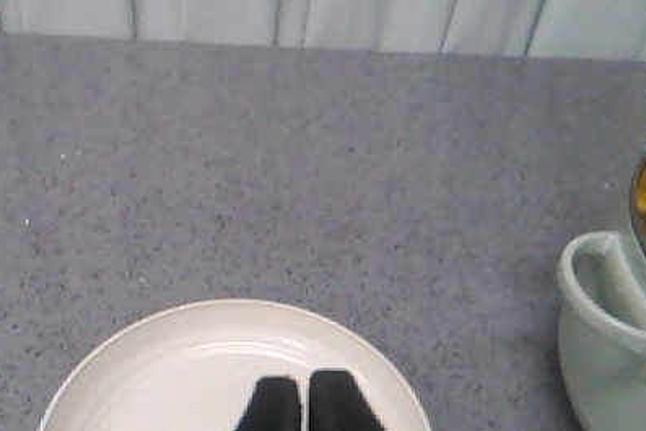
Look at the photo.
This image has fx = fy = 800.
1. Must the jaws be moved left so they line up with the white plate at column 126, row 423? Yes or no?
yes
2. Please tell me the depth of the white plate at column 126, row 423 as seen from the camera. Use cm. Number only.
42.3
